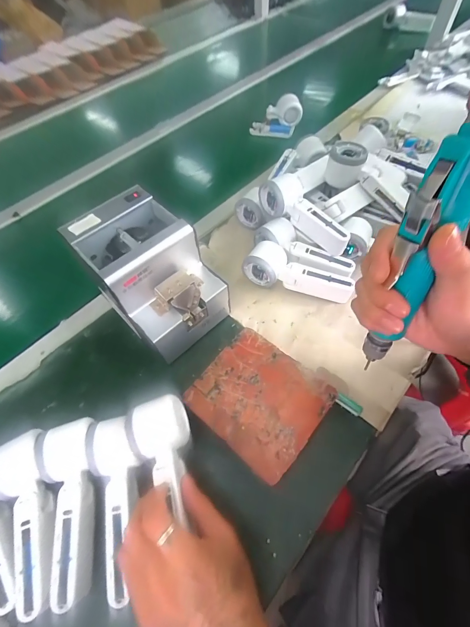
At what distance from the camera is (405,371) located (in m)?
0.397

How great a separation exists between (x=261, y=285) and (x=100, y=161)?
19.47 inches

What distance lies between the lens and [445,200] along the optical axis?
0.189 meters

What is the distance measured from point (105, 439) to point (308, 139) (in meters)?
0.629

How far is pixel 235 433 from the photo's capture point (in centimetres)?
33.3

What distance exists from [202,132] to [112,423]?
5.015 ft

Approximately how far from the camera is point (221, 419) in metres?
0.343

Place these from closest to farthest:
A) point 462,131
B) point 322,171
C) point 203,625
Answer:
point 462,131, point 203,625, point 322,171

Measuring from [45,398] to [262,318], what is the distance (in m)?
0.321

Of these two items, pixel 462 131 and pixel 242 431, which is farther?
pixel 242 431

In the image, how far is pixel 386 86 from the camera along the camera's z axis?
2.696 feet

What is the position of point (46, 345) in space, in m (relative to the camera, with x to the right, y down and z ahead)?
(-0.285, 0.048, 0.446)

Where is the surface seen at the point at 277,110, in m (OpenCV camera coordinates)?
(0.105, -0.492, 0.720)

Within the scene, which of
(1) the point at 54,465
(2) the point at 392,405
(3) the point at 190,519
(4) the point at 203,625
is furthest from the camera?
(2) the point at 392,405

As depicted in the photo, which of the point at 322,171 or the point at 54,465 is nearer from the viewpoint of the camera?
the point at 54,465

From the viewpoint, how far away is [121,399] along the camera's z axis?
1.332 feet

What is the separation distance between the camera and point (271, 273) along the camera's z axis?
1.463 feet

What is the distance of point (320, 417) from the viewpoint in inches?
13.25

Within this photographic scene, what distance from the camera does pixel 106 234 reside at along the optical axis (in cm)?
37.2

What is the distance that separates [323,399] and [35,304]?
1.192 metres

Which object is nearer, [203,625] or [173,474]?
[203,625]

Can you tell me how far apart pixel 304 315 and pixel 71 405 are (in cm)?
35.3

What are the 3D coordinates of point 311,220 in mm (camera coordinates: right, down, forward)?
(116, -141, 450)
